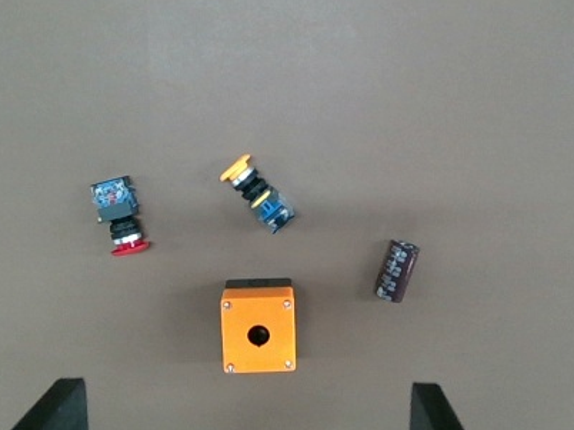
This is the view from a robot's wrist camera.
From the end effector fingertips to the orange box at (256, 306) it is 38.0 centimetres.
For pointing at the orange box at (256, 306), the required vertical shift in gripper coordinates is down.
